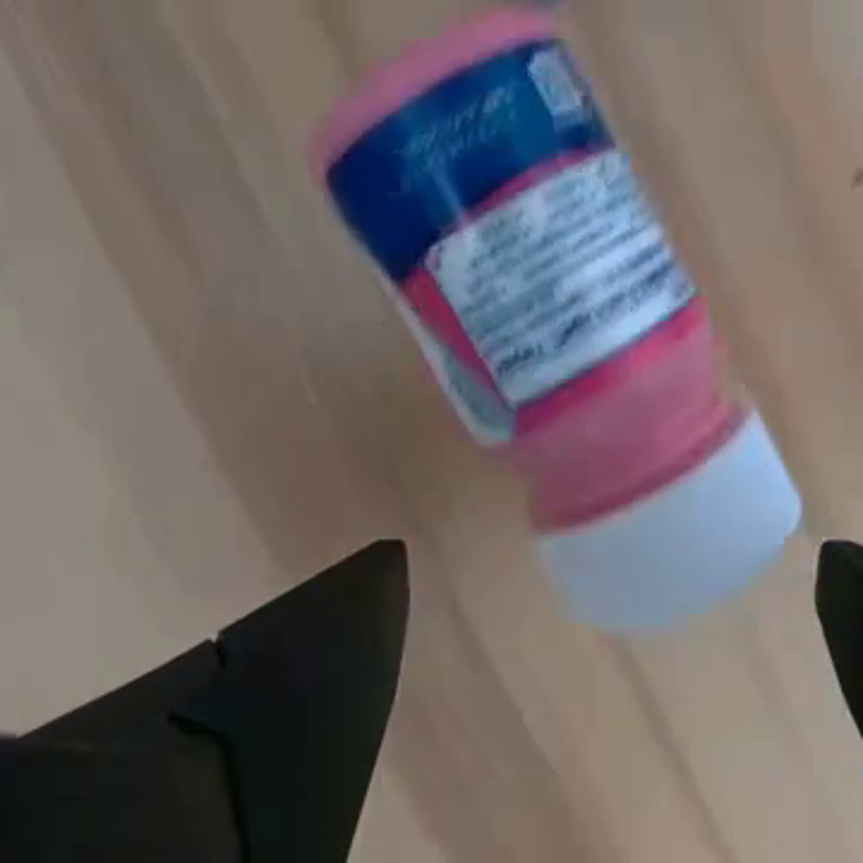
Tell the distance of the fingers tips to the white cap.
0.5cm
